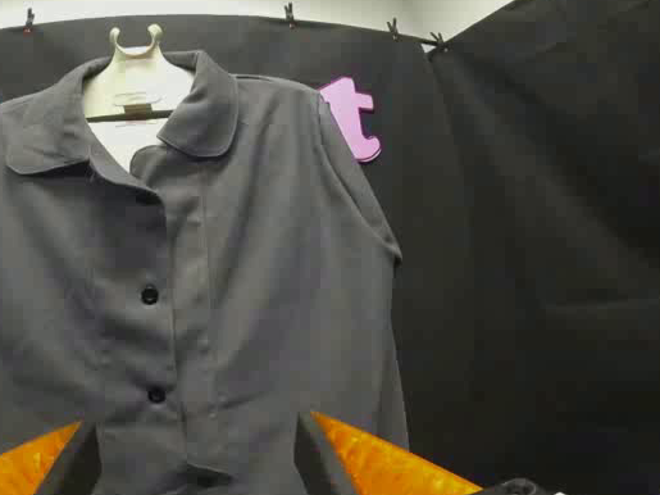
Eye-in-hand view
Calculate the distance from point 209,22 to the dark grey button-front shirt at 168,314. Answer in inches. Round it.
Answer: 43
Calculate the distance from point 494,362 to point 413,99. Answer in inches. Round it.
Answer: 36
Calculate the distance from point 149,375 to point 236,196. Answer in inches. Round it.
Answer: 8
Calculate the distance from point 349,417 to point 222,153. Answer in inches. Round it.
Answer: 12
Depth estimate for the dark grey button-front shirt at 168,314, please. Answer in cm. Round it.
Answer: 32
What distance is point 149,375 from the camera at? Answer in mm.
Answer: 307
